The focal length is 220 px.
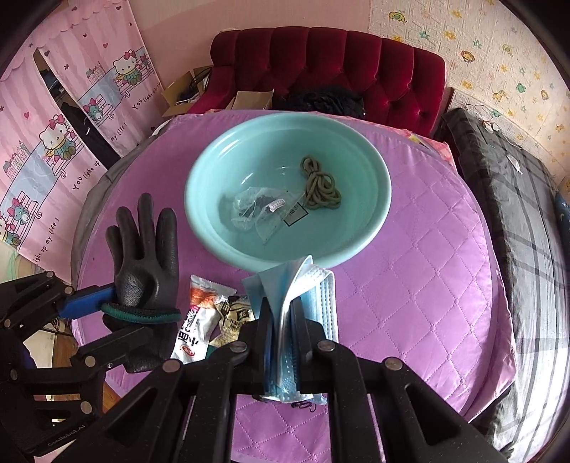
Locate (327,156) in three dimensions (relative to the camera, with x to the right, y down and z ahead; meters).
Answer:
(0.076, -0.150, 0.335)

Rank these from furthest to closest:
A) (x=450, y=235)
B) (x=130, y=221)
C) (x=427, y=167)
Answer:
(x=427, y=167) > (x=450, y=235) > (x=130, y=221)

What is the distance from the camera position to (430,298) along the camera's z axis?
0.851 ft

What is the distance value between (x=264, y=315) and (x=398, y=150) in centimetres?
44.9

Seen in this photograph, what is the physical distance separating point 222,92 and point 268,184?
94.2 cm

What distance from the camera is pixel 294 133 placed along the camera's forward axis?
0.332m

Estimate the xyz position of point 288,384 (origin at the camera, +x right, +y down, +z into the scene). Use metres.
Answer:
(0.004, 0.070, 0.096)

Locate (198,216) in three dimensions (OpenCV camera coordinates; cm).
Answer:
(-10.0, -3.8, 25.1)

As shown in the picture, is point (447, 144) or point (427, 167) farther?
point (447, 144)

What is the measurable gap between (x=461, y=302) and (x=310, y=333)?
31.2 centimetres

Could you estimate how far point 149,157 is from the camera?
43.4cm

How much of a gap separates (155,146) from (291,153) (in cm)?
36.0

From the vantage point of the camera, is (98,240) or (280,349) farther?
(98,240)

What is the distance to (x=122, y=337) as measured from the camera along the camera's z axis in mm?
95

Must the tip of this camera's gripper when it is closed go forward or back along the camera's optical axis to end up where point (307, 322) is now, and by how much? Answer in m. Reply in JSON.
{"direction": "back", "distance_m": 0.032}

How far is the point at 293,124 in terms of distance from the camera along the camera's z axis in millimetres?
323

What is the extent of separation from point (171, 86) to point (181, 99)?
0.408ft

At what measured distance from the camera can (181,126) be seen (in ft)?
1.536

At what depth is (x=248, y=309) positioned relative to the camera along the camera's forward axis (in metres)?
0.272

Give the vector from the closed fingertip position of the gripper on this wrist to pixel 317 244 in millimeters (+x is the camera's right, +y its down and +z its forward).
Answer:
(52, -40, 188)

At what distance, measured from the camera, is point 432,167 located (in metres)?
0.354

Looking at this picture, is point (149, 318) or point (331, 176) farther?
point (331, 176)

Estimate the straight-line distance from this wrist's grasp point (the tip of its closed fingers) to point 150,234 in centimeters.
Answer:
10.5

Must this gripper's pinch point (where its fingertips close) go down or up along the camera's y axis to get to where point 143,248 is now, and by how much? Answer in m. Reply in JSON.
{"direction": "up", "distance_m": 0.036}

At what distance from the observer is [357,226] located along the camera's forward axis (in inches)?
10.42

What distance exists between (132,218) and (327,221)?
10.51 inches

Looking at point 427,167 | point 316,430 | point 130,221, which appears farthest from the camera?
point 427,167
